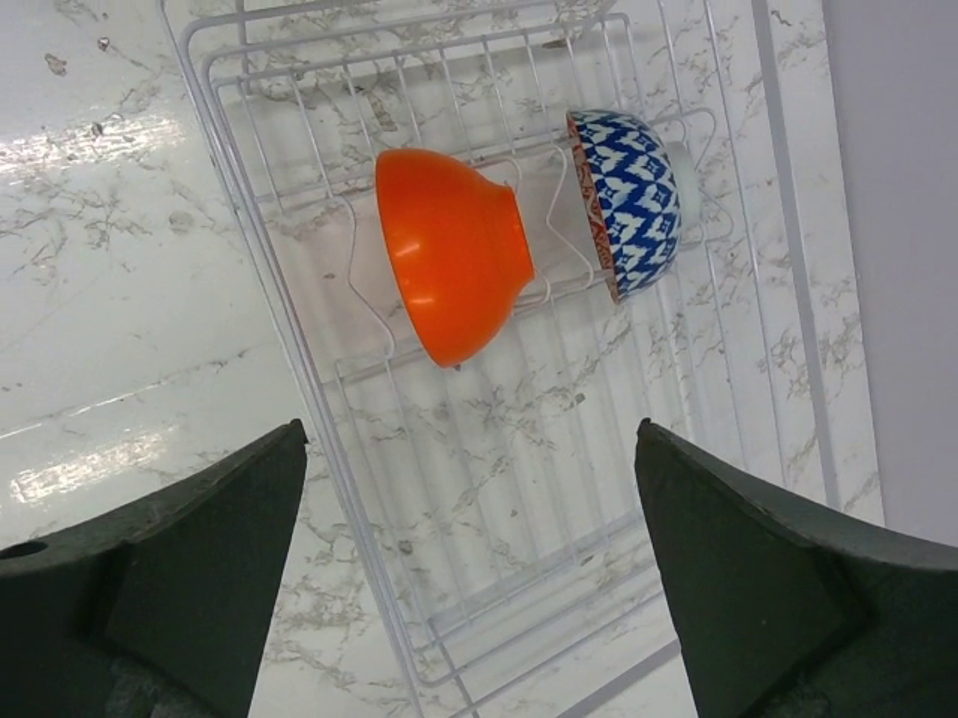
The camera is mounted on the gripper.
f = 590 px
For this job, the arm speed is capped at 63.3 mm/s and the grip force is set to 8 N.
Check the length of the red-orange bowl located at (x=448, y=247). Answer in m. Leave out the unit. 0.096
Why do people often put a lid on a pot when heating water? It keeps heat in, so it boils faster.
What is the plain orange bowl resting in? The orange bowl is resting in a white wire rack.
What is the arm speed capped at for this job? 63.3 mm/s
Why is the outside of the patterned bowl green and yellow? It's actually blue and white.
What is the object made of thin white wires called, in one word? Rack
